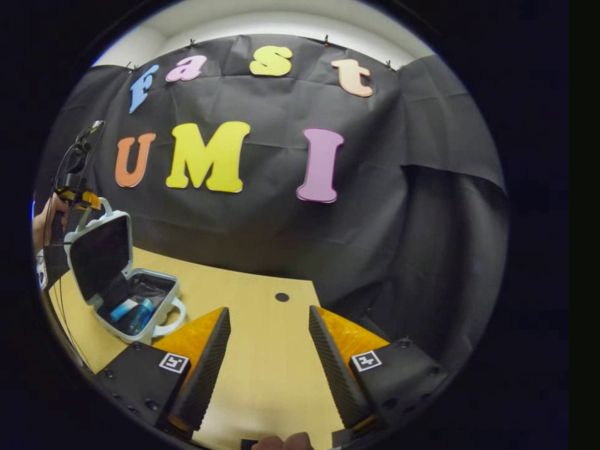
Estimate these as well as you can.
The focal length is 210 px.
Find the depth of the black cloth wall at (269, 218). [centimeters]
Its depth is about 71.5 cm.
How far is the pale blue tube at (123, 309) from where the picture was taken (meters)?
About 0.352 m from the camera.
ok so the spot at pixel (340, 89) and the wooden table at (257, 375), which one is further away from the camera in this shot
The spot at pixel (340, 89) is farther.
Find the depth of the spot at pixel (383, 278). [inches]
Looks like 32.3 in.
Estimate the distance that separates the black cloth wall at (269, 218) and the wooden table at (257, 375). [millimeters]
roughly 573 mm
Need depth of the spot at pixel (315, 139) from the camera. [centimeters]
Depth: 67.0 cm.
